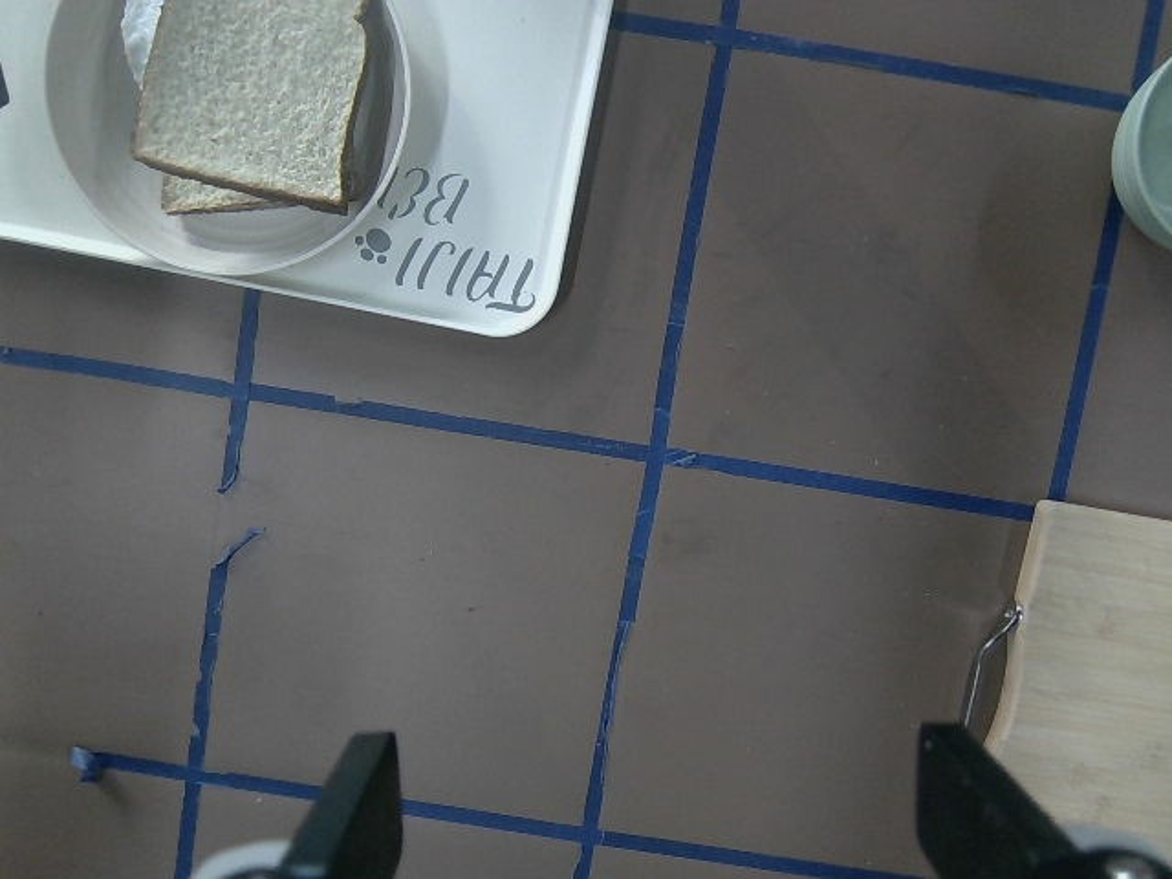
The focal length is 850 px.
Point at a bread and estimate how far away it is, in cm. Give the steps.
Position in the image: (257, 74)
Edges: (143, 79), (353, 106)
Size in the image = √((353 - 143)² + (106 - 79)²) = 212 px
Actual size ≈ 10.4 cm
Distance from the camera = focal length × actual size / size in the image = 850 × 10.4 / 212 = 41.7 cm
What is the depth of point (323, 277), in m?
0.49
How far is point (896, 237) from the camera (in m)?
0.48
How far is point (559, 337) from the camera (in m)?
0.49
